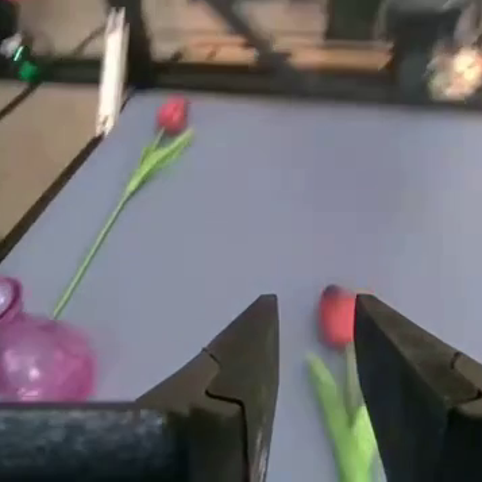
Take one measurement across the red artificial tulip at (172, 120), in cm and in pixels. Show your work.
Actual size ~ 4.9 cm
Opposite edges: (172, 96), (172, 134)
Size in the image = 134 - 96 = 38 px
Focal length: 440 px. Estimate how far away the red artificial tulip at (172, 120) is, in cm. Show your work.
Depth = focal length * actual size / size in the image = 440 * 4.9 / 38 = 56.7 cm
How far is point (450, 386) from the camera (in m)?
0.062
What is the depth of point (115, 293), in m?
0.382
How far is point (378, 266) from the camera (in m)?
0.386
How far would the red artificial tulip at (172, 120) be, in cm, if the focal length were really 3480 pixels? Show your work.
Depth = focal length * actual size / size in the image = 3480 * 4.9 / 38 = 448.7 cm
